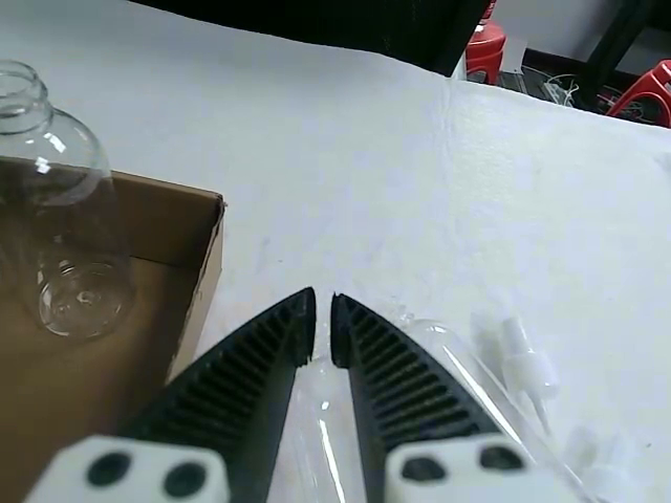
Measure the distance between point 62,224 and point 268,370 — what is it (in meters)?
0.107

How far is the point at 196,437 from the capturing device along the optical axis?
0.084m

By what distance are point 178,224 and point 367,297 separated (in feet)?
0.346

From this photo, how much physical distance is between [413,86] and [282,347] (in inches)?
14.11

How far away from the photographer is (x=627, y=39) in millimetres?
1426

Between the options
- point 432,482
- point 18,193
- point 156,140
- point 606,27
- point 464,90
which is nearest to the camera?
point 432,482

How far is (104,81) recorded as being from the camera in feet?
1.122

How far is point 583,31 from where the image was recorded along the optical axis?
1561 mm

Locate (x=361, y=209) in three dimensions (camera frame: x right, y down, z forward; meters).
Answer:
(0.011, -0.028, 0.307)

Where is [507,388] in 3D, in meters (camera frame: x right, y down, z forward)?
(0.083, 0.069, 0.239)

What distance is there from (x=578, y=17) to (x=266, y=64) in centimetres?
152.8

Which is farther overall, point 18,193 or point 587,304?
point 587,304

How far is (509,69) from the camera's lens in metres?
1.539

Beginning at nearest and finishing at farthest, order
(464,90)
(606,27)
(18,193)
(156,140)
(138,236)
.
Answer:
(18,193)
(138,236)
(156,140)
(464,90)
(606,27)

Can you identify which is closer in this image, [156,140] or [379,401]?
[379,401]

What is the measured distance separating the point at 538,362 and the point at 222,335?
16.1cm

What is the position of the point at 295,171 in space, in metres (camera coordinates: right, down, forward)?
(-0.033, -0.055, 0.320)

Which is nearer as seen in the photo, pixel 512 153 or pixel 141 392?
pixel 141 392

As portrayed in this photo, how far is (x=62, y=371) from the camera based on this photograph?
200mm

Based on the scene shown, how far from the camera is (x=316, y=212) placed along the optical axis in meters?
0.298

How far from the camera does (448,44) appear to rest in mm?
509

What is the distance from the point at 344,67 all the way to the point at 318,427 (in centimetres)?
32.1

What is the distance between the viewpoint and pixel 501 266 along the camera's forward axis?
0.299m
